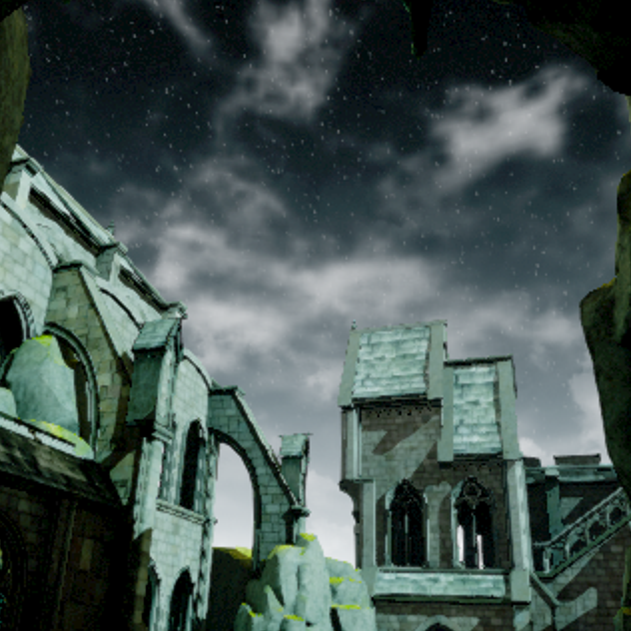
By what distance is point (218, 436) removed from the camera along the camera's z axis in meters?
29.8

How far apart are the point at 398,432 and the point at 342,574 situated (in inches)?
329

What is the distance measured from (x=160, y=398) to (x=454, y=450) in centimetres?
1809

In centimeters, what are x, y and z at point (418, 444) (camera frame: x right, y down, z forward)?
(520, 671, 3229)

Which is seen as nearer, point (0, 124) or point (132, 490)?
point (0, 124)

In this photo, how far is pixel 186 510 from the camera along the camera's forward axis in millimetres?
26590

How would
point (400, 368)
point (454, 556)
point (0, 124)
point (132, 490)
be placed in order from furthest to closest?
point (400, 368) → point (454, 556) → point (132, 490) → point (0, 124)

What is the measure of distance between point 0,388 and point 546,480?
2599 centimetres

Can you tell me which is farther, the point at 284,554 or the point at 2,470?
the point at 284,554

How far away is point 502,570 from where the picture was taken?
1110 inches

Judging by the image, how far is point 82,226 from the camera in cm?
3062

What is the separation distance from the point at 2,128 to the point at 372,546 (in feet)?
84.0

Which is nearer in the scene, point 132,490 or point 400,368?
point 132,490

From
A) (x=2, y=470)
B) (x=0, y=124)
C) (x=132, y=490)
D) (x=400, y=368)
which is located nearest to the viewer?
(x=0, y=124)

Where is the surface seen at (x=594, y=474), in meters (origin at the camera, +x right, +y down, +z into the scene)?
(13.87, 8.09, 31.90)

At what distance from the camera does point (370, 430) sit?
110 ft

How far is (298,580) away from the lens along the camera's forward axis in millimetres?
24718

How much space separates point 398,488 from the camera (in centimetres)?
3161

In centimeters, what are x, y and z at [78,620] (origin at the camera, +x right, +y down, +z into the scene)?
(-564, 728, 1423)

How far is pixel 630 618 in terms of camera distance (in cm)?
1272

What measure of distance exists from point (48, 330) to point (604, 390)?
52.7ft

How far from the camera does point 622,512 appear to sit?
101 feet

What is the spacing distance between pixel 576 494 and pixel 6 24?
102ft
